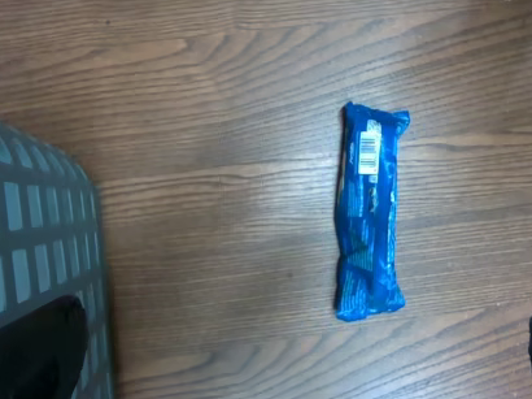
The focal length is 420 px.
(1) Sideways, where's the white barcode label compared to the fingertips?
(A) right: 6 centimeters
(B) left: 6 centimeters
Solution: A
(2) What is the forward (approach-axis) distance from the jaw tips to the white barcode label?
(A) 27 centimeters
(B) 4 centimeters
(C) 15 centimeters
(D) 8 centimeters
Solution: A
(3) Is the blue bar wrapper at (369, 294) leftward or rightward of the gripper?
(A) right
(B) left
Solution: A
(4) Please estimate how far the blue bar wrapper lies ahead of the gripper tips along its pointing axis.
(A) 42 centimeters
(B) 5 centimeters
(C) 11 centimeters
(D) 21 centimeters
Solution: D
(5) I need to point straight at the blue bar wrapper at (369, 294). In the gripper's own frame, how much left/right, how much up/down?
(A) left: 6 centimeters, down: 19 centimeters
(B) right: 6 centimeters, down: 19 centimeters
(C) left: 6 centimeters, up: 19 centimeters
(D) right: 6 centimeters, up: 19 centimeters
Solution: B
